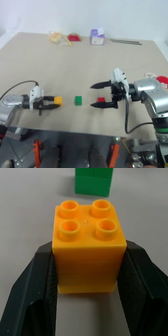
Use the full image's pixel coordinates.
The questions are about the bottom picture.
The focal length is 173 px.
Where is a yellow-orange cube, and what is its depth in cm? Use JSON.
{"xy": [88, 246], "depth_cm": 7.5}
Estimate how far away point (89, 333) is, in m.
0.077
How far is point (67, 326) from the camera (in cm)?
7.9
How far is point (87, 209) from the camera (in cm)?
9.6
